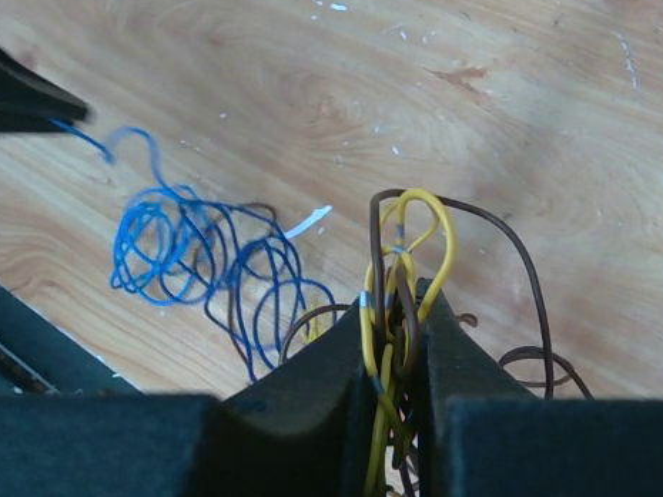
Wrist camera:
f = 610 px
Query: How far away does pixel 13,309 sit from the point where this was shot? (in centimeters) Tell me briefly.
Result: It's about 37.4 centimetres away.
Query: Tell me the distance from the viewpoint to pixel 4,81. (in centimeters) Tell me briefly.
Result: Around 21.1 centimetres.
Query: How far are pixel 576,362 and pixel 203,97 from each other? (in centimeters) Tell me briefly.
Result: Roughly 22.1 centimetres in a straight line.
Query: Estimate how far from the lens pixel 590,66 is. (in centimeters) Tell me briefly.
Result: It's about 23.8 centimetres away.
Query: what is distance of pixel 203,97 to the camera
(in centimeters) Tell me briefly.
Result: 32.3 centimetres.
